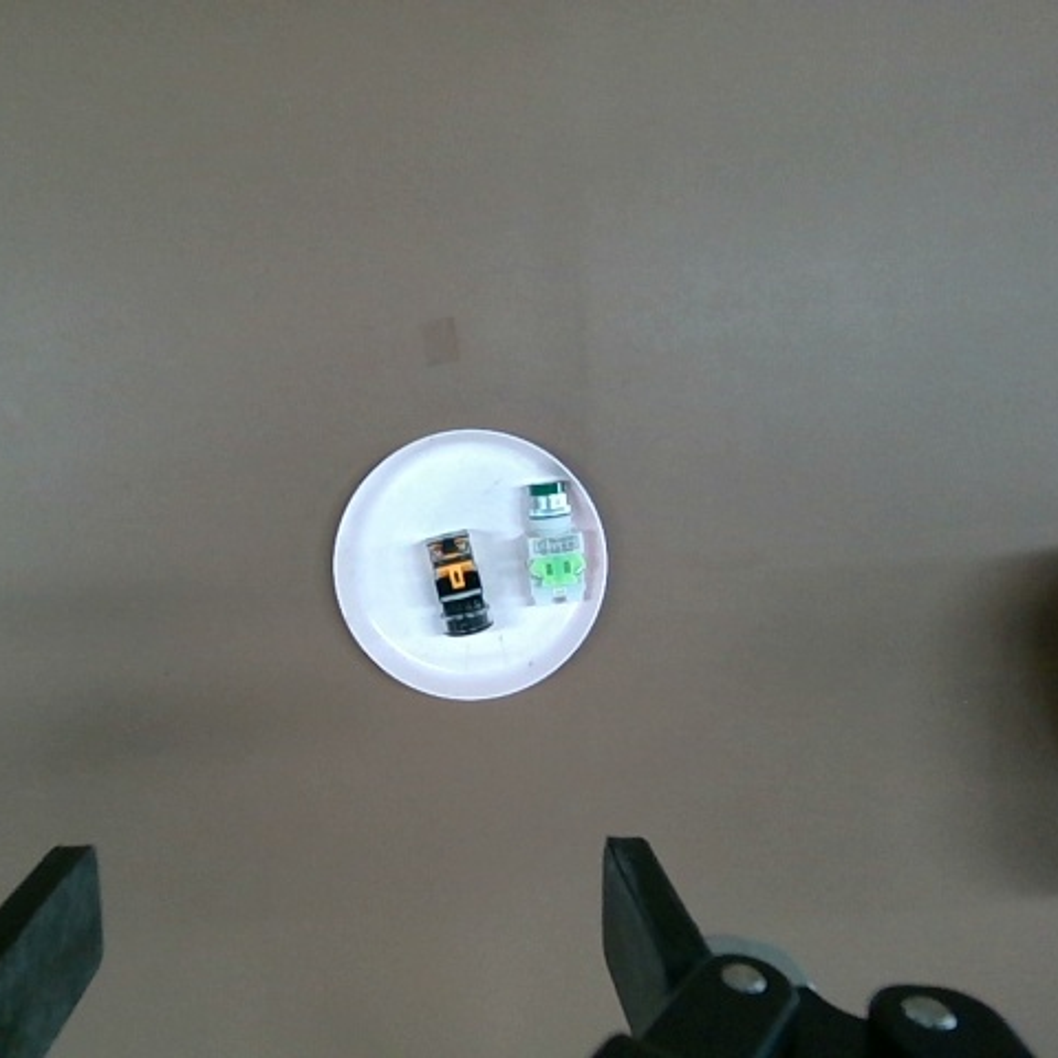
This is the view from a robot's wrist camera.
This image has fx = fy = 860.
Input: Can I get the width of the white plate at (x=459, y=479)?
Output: That'd be about 18.5cm.
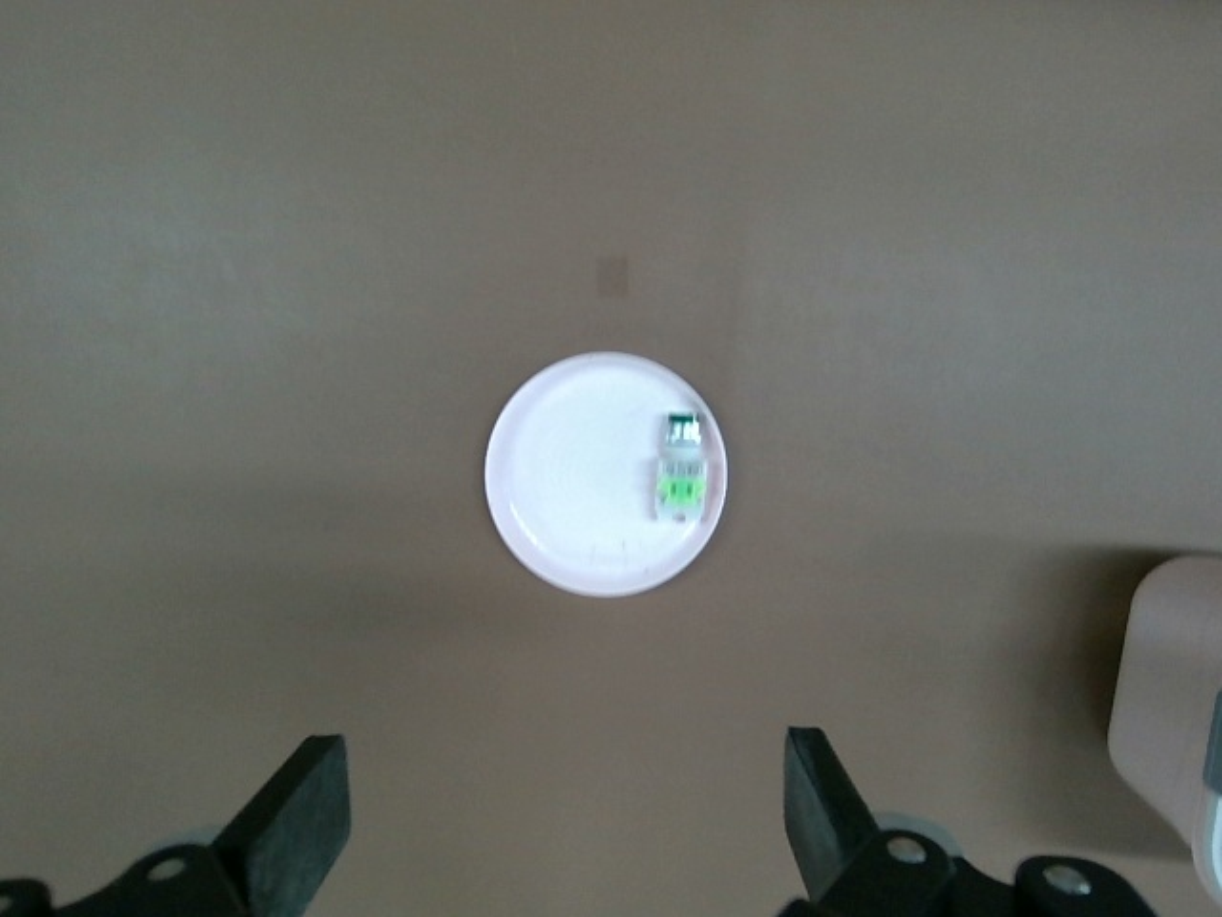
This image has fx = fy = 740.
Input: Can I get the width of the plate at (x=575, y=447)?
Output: That'd be about 18.5cm.
